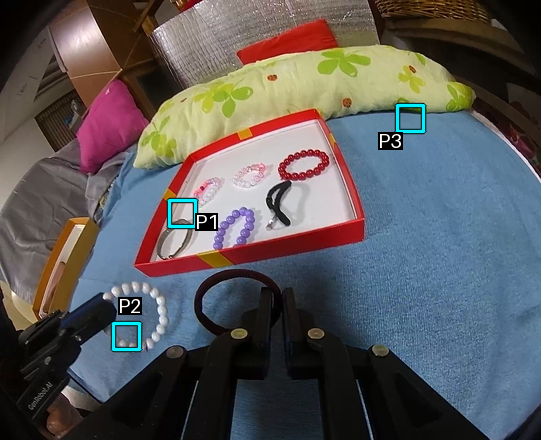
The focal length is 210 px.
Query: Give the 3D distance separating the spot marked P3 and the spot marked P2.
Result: 21.9 inches
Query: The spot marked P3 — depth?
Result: 10.4 inches
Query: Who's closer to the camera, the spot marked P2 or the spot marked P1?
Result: the spot marked P2
